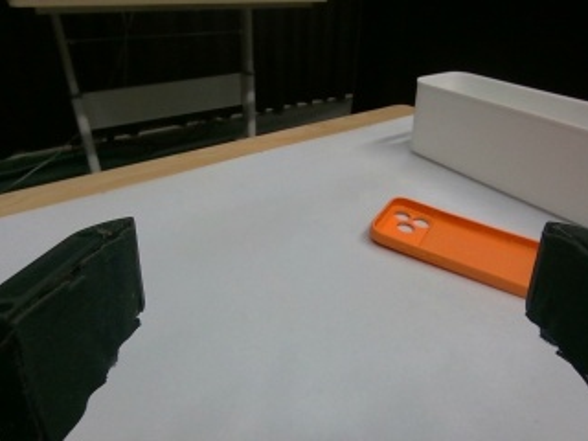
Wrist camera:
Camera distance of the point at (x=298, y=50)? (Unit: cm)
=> 248.8
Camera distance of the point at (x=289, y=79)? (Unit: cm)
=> 255.8
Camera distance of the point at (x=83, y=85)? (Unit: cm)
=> 172.3
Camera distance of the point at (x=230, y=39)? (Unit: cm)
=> 201.3
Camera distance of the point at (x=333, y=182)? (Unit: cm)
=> 45.7
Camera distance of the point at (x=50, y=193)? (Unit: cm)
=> 45.1
